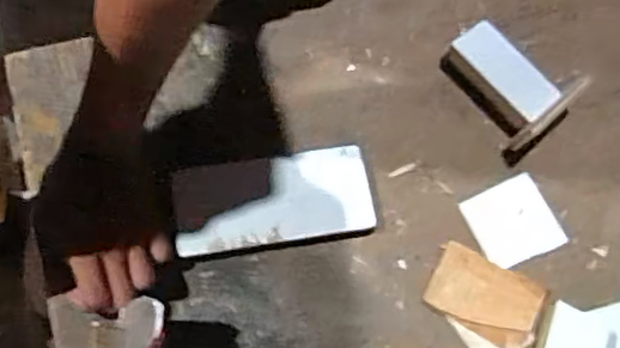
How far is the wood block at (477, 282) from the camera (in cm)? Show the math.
Opposite edges: (433, 270), (538, 321)
True size ≈ 10.0 cm
Size in pixels = √((538 − 433)² + (321 − 270)²) = 117 px
Focal length ≈ 670 px
Distance from the camera = focal length × true size ÷ size in pixels = 670 × 10.0 ÷ 117 = 57.3 cm
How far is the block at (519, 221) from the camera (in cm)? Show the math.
Opposite edges: (493, 186), (533, 259)
True size ≈ 7.5 cm
Size in pixels = √((533 − 493)² + (259 − 186)²) = 83 px
Distance from the camera = focal length × true size ÷ size in pixels = 670 × 7.5 ÷ 83 = 60.5 cm
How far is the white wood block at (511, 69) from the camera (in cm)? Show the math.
Opposite edges: (460, 34), (543, 117)
True size ≈ 10.5 cm
Size in pixels = √((543 − 460)² + (117 − 34)²) = 117 px
Distance from the camera = focal length × true size ÷ size in pixels = 670 × 10.5 ÷ 117 = 60.1 cm
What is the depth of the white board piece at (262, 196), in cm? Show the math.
Opposite edges: (174, 217), (371, 185)
True size ≈ 17.1 cm
Size in pixels = √((371 − 174)² + (217 − 185)²) = 200 px
Distance from the camera = focal length × true size ÷ size in pixels = 670 × 17.1 ÷ 200 = 57.3 cm
